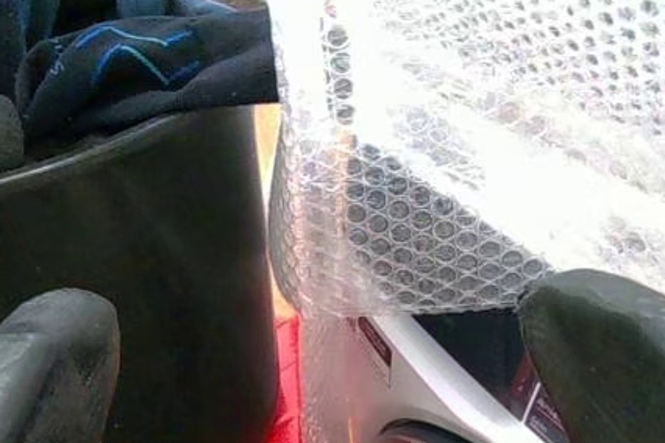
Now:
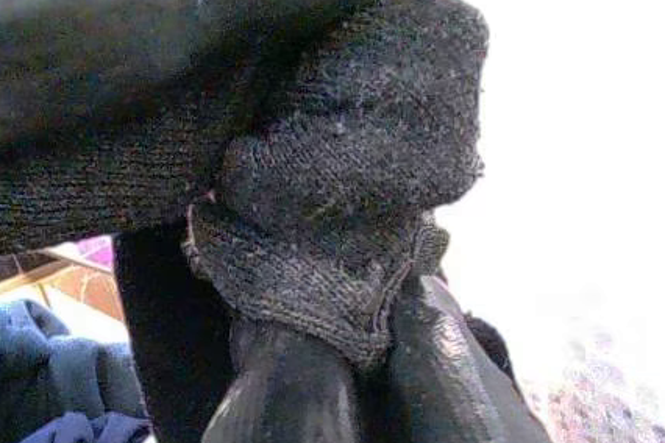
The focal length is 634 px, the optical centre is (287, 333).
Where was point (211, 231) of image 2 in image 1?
moved
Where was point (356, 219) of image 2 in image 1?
moved
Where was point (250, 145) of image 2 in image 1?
moved
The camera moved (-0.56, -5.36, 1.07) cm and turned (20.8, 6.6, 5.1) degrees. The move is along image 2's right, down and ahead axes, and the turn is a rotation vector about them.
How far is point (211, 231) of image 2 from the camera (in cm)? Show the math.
Match in image 1: it moved, so can't triangulate
Depth ≈ 7.3 cm
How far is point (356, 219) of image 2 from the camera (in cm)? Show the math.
Match in image 1: it moved, so can't triangulate
Depth ≈ 6.8 cm
